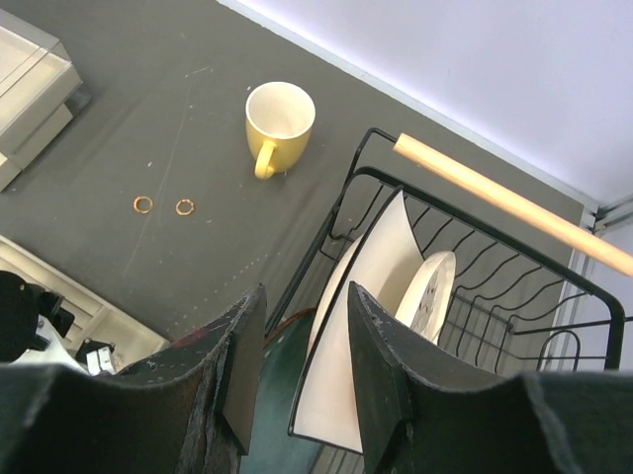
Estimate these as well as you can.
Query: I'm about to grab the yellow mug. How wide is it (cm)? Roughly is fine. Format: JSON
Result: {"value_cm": 8}
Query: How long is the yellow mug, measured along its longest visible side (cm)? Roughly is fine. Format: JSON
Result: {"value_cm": 11}
